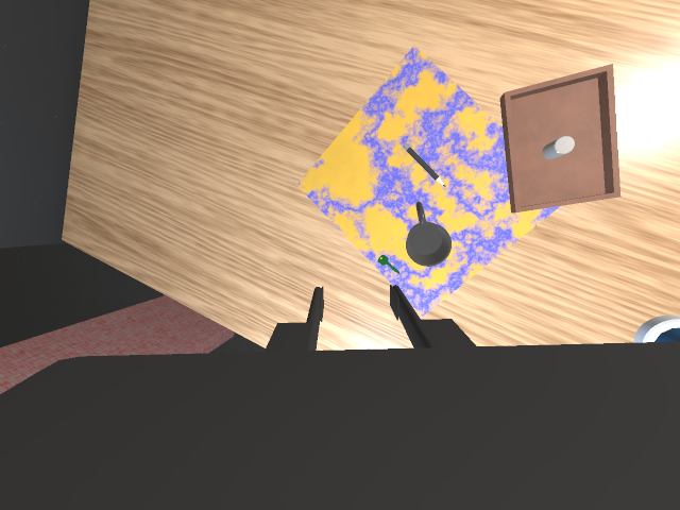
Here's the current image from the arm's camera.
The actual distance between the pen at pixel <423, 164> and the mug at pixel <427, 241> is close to 14.4 cm.
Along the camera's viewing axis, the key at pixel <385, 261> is 54.3 cm out.
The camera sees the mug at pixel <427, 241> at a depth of 51.5 cm.
